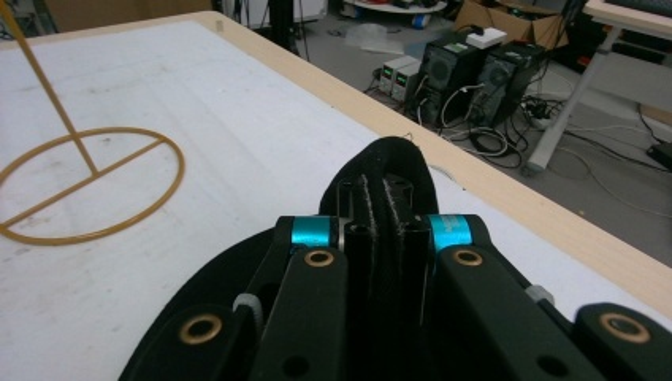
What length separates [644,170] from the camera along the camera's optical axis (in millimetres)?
1565

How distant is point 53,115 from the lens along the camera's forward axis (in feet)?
1.269

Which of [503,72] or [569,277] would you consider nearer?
[569,277]

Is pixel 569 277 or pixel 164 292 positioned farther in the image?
pixel 569 277

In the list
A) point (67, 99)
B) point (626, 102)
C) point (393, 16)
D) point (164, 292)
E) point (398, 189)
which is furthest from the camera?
point (393, 16)

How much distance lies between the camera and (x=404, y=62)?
1829 millimetres

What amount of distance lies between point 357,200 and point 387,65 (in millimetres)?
1825

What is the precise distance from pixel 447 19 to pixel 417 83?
5.787 ft

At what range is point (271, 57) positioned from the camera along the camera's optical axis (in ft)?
1.882

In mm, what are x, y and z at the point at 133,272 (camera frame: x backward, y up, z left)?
(-249, -60, 147)

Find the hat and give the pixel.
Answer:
[389, 170]

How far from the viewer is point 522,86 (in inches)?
65.33

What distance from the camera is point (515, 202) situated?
1.101ft

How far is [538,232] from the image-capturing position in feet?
1.005

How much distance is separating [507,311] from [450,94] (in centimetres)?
164.7

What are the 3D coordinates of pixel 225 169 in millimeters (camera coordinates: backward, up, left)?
(-340, 20, 108)

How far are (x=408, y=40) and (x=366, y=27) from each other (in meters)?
0.330

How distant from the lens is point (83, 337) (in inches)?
8.41
